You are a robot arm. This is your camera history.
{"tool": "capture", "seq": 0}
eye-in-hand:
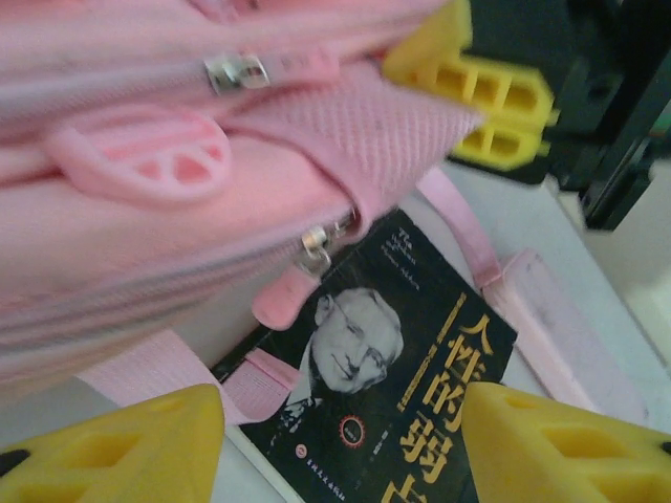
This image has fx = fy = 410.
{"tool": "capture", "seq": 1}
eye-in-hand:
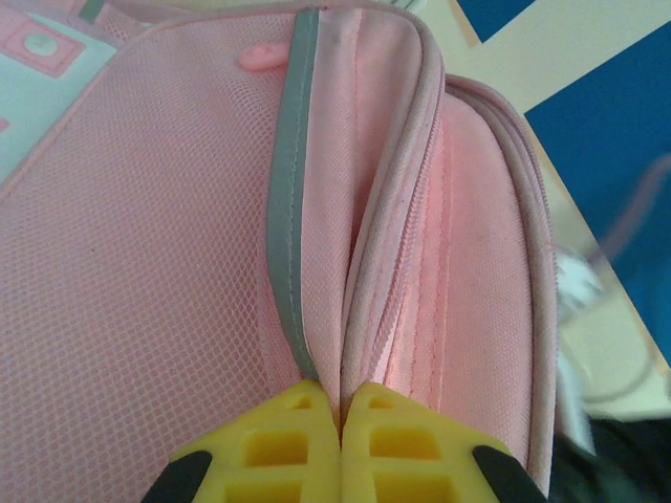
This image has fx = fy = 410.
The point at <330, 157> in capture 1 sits 115 millimeters from the camera.
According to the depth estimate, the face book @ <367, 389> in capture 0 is 234 millimeters from the camera.
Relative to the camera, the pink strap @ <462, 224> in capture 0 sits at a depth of 395 millimeters.
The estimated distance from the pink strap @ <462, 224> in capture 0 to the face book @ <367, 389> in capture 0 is 217 millimeters.
